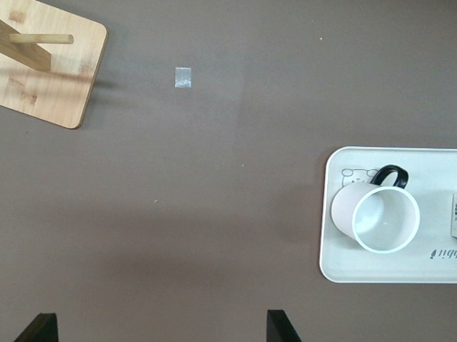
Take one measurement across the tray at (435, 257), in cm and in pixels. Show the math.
Physical span: about 21.8 cm
Edge pixels: (398, 281), (399, 148)
Apparent span = sqrt((399 - 398)^2 + (281 - 148)^2) = 133 px
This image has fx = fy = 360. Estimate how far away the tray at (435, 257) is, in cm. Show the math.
Distance = focal length * physical span / apparent span = 360 * 21.8 / 133 = 59.0 cm
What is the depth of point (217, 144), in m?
0.545
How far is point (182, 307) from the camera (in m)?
0.573
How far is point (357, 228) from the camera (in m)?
0.566
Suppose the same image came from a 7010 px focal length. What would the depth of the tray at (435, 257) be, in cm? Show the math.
Distance = focal length * physical span / apparent span = 7010 * 21.8 / 133 = 1149.0 cm
